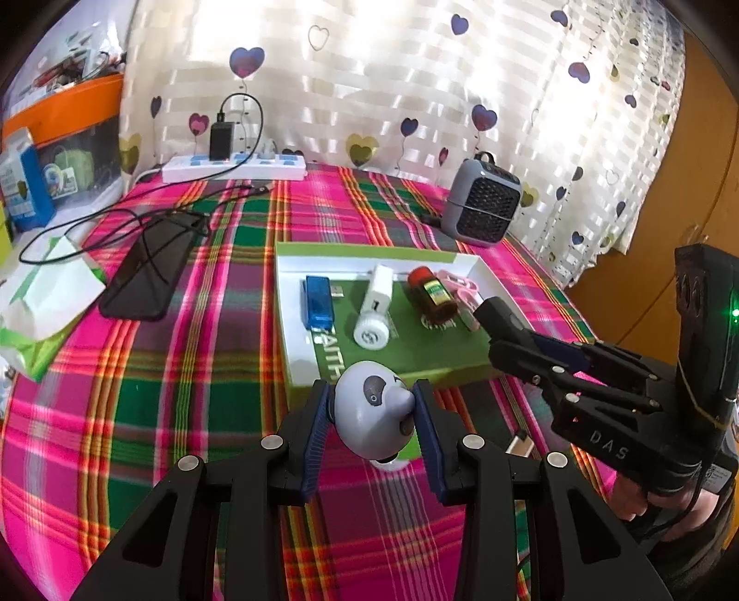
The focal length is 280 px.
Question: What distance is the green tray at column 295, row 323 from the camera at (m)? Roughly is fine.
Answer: approx. 0.23 metres

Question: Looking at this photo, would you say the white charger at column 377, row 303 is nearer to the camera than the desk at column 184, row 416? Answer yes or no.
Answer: no

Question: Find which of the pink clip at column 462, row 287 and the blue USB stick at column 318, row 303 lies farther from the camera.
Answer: the pink clip

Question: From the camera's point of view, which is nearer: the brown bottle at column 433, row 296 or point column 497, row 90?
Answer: the brown bottle at column 433, row 296

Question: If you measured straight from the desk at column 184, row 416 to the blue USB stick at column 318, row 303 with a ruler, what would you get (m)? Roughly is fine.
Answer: approx. 0.14 metres

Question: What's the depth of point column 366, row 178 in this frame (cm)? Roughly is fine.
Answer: approx. 52 centimetres

